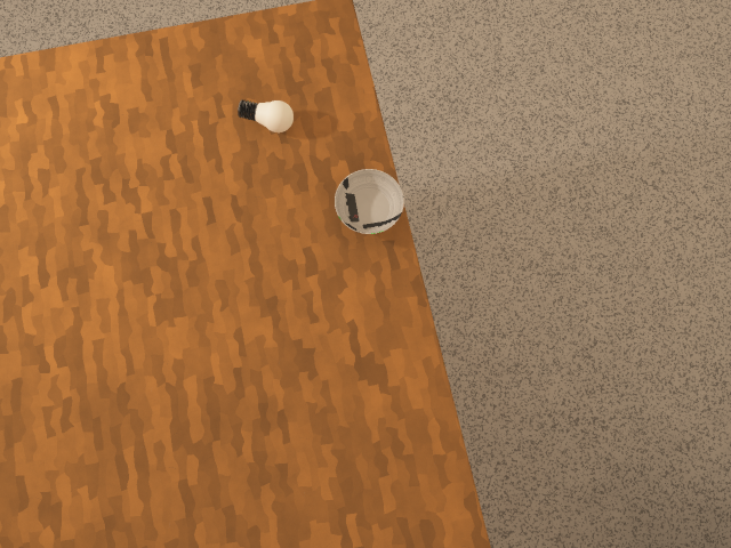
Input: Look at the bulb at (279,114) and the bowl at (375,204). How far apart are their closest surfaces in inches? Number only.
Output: 4.4
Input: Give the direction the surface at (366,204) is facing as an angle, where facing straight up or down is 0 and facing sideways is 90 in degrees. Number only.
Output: 0
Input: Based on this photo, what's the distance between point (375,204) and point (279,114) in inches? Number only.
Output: 7.0
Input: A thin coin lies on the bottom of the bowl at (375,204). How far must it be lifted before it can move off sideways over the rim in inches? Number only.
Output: 1.0
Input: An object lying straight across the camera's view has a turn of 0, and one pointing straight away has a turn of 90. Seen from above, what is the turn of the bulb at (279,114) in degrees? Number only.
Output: 13
